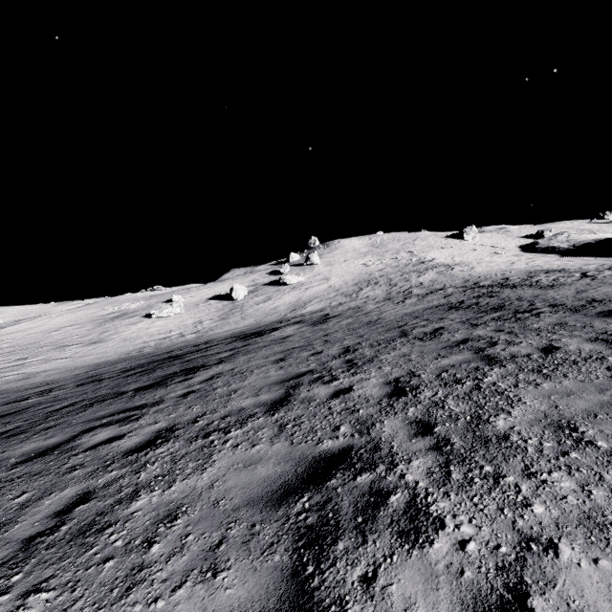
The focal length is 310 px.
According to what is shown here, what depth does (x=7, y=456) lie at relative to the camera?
5418 millimetres

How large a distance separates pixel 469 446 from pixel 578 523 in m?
1.13

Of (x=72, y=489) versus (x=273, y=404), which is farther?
(x=273, y=404)

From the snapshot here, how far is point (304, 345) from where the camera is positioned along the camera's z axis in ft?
38.3

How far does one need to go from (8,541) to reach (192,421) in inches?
106

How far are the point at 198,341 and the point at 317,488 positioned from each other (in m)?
21.9

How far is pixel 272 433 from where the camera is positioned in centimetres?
438

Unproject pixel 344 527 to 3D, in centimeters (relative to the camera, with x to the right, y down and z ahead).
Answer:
(31, 175, 242)

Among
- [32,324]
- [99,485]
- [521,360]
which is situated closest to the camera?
[99,485]

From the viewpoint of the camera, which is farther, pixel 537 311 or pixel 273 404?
pixel 537 311

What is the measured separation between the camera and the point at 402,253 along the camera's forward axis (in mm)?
56062

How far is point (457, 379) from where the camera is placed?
5.20 m

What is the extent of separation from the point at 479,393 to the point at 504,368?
4.05 feet

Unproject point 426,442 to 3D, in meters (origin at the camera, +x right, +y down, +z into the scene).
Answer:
(1.36, 1.53, 3.43)

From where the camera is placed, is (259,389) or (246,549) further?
(259,389)

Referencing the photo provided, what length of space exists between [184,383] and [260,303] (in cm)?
2851

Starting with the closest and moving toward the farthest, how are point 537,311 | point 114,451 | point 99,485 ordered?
point 99,485, point 114,451, point 537,311

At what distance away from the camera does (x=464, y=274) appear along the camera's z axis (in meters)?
29.9

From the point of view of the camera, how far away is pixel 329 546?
227 cm

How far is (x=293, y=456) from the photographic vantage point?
364 centimetres

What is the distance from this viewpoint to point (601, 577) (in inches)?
68.4

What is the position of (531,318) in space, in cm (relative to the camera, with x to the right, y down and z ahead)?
(656, 38, 891)

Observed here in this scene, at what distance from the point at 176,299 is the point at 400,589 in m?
46.9
